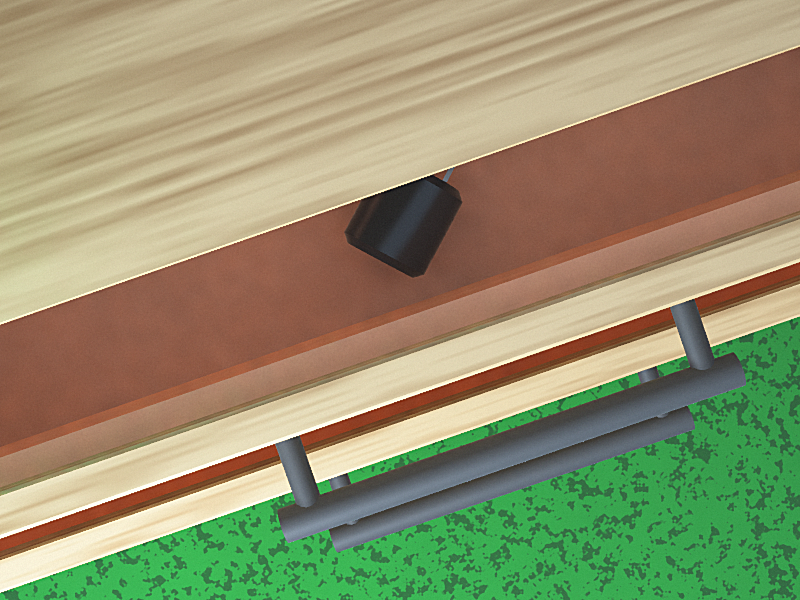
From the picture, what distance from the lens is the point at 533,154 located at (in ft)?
1.49

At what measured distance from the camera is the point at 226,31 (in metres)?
0.34

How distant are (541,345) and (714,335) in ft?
0.44

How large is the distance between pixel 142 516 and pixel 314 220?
0.12m

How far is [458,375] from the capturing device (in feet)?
1.17

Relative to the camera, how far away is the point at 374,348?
37.5 cm

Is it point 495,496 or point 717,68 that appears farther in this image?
point 495,496

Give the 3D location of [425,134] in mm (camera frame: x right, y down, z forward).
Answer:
(7, -43, 344)

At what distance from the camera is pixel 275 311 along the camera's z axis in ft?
1.49

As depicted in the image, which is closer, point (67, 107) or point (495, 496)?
point (67, 107)

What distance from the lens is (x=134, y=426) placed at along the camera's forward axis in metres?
0.38

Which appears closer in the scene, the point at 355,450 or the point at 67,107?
the point at 67,107

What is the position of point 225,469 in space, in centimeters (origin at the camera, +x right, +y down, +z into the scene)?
(-6.5, 6.3, 48.8)

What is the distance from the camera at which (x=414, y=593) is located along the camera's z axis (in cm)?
69.5

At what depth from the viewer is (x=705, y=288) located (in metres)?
0.35

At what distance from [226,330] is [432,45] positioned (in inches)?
5.96

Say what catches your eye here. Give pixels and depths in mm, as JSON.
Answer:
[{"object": "plug", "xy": [405, 223], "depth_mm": 420}]

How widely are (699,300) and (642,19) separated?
168 mm
